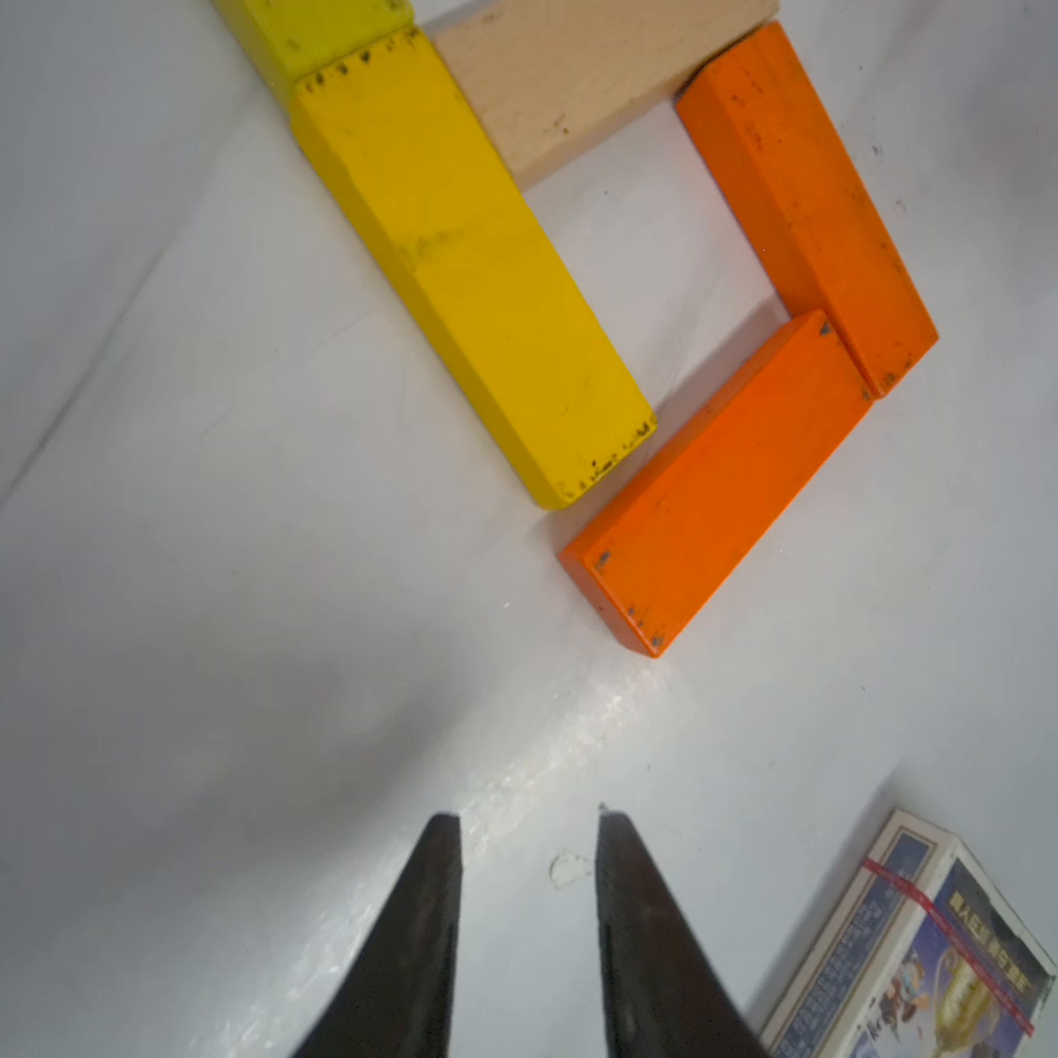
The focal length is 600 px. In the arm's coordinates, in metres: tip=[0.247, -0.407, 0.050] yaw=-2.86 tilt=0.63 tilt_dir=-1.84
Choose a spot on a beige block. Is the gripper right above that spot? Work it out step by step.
Beige block: at (559, 68)
Where the gripper would land: (472, 773)
Offset right in the picture ~ 0.013 m
Offset up in the picture ~ 0.140 m
Picture right, in the arm's axes = (cos(yaw), sin(yaw)) = (cos(-2.86), sin(-2.86)) = (-0.961, -0.278)
Picture up, in the arm's axes = (-sin(yaw), cos(yaw)) = (0.278, -0.961)
Move = offset right * picture right + offset up * picture up = 0.013 * (-0.961, -0.278) + 0.140 * (0.278, -0.961) = (0.026, -0.138) m
Target = tip + move = (0.247, -0.407) + (0.026, -0.138) = (0.273, -0.545) m
Distance to move = sqrt(0.026**2 + (-0.138)**2) = 0.140 m
Lined up (within 0.02 m)? 0.140 >= 0.02, so no
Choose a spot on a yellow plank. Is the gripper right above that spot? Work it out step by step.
Yellow plank: at (394, 141)
Where the gripper would land: (472, 773)
Offset right in the picture ~ -0.020 m
Offset up in the picture ~ 0.117 m
Picture right, in the arm's axes = (cos(yaw), sin(yaw)) = (cos(-2.86), sin(-2.86)) = (-0.961, -0.278)
Picture up, in the arm's axes = (-sin(yaw), cos(yaw)) = (0.278, -0.961)
Move = offset right * picture right + offset up * picture up = -0.020 * (-0.961, -0.278) + 0.117 * (0.278, -0.961) = (0.052, -0.107) m
Target = tip + move = (0.247, -0.407) + (0.052, -0.107) = (0.299, -0.514) m
Distance to move = sqrt(0.052**2 + (-0.107)**2) = 0.119 m
Lined up (within 0.02 m)? 0.119 >= 0.02, so no
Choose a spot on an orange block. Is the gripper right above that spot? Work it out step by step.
Orange block: at (753, 115)
Where the gripper would land: (472, 773)
Offset right in the picture ~ 0.063 m
Offset up in the picture ~ 0.142 m
Picture right, in the arm's axes = (cos(yaw), sin(yaw)) = (cos(-2.86), sin(-2.86)) = (-0.961, -0.278)
Picture up, in the arm's axes = (-sin(yaw), cos(yaw)) = (0.278, -0.961)
Move = offset right * picture right + offset up * picture up = 0.063 * (-0.961, -0.278) + 0.142 * (0.278, -0.961) = (-0.021, -0.154) m
Target = tip + move = (0.247, -0.407) + (-0.021, -0.154) = (0.226, -0.561) m
Distance to move = sqrt((-0.021)**2 + (-0.154)**2) = 0.155 m
Lined up (within 0.02 m)? 0.155 >= 0.02, so no
